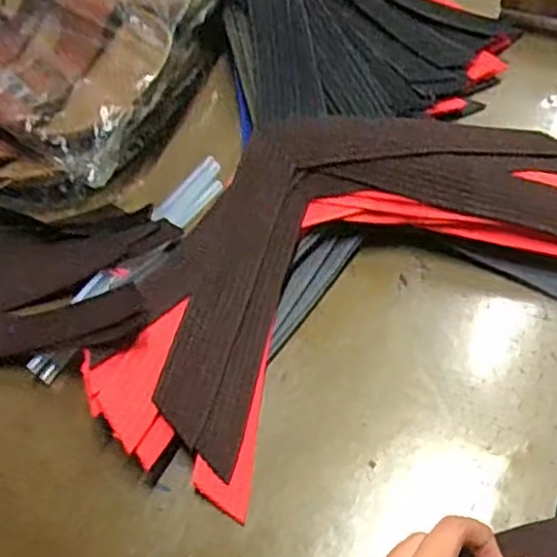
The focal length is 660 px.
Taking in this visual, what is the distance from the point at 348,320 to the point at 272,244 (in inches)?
2.63

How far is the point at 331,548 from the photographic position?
338 millimetres

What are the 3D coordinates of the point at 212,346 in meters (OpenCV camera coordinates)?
(-0.037, 0.042, 0.389)

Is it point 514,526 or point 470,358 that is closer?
point 514,526

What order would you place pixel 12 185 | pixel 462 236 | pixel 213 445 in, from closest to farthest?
1. pixel 213 445
2. pixel 462 236
3. pixel 12 185

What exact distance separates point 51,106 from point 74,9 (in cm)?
6.4

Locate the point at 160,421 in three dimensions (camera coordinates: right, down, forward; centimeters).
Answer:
(-6.5, 8.1, 36.5)

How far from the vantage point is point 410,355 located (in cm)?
40.3

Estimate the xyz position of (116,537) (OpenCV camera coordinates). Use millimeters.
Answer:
(-93, 150, 369)

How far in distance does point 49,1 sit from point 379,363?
324 millimetres

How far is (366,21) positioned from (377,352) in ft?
0.82

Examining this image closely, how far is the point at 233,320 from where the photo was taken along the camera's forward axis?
39.7 centimetres

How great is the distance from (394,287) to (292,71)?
0.567ft

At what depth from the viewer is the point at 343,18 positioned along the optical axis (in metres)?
0.51

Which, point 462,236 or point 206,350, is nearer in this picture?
point 206,350

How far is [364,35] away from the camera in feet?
1.68

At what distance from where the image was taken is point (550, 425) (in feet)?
1.19

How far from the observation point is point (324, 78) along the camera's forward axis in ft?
1.62

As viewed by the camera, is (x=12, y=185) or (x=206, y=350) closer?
(x=206, y=350)

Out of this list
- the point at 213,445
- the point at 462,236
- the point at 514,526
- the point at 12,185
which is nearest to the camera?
the point at 514,526

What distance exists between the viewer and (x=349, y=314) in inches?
16.71

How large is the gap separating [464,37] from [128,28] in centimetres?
24.2

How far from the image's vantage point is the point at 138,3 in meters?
0.50
